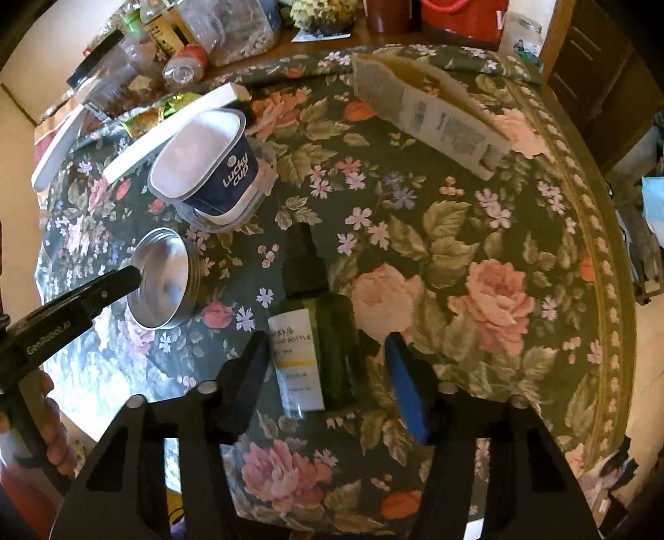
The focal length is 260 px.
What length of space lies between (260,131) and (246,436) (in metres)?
0.218

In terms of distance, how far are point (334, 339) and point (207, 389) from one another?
0.055 metres

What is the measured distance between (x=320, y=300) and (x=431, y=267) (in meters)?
0.066

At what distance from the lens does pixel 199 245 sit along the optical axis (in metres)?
0.163

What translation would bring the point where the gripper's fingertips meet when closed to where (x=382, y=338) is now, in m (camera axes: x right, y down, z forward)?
(0.029, -0.004, -0.002)

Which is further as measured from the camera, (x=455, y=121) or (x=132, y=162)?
(x=132, y=162)

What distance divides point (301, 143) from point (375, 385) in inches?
6.38

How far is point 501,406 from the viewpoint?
0.202 feet

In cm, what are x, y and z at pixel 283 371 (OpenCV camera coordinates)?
(-1.8, 4.2, 10.7)

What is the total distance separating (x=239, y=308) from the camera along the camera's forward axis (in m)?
0.148

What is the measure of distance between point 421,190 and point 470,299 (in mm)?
69

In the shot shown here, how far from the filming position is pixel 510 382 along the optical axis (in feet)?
0.350

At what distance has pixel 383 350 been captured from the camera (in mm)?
126

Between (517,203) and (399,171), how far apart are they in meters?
0.082

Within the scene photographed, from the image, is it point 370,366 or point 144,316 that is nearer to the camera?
point 370,366

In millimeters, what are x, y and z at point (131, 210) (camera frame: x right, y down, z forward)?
(-192, -64, 196)

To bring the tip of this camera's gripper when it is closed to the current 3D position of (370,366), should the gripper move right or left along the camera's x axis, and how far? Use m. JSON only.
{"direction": "right", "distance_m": 0.023}

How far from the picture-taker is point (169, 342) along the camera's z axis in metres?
0.155

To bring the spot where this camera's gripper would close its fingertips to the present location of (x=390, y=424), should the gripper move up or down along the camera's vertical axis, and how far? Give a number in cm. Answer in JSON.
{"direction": "down", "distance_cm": 4.3}

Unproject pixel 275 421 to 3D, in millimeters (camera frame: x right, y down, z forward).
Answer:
(-28, 85, 129)

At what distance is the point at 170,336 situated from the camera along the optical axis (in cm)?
15.5

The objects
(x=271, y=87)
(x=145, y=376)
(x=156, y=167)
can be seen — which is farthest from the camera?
(x=271, y=87)

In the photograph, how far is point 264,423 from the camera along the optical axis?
0.427 feet

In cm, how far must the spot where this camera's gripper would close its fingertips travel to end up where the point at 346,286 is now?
3.3

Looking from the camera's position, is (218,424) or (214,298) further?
(214,298)

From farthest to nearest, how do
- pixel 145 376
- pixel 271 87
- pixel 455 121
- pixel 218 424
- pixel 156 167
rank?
pixel 271 87, pixel 145 376, pixel 156 167, pixel 455 121, pixel 218 424

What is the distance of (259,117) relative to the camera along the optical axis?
0.179 m
